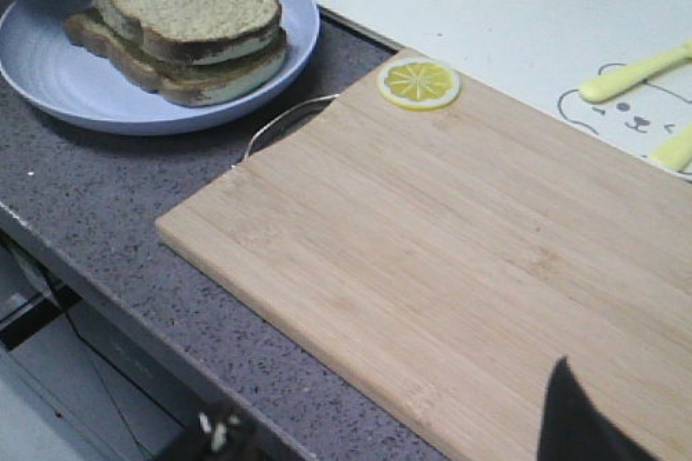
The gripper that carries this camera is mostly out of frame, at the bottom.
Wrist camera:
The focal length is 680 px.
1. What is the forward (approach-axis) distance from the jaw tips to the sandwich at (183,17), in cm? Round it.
Close to 38 centimeters.
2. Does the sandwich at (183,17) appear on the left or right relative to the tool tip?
Left, I think.
